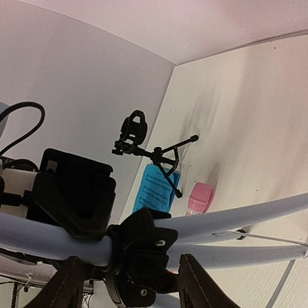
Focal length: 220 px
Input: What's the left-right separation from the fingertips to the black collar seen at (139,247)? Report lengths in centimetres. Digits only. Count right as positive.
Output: 0.5
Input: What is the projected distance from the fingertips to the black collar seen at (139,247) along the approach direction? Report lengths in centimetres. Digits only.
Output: 1.5
